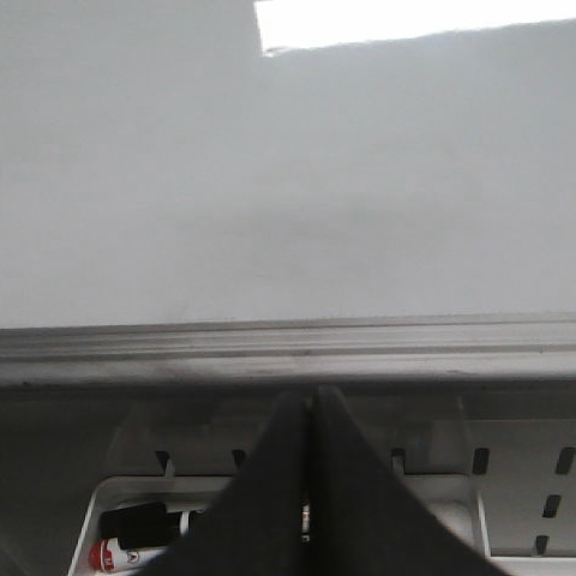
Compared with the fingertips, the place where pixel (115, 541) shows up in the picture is lower.
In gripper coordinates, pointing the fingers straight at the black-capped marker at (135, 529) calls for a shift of 9 cm to the left and 15 cm down.
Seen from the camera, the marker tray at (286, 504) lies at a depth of 7 cm.
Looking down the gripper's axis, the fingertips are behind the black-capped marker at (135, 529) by 14 cm.
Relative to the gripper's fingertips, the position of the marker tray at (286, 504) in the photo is lower.
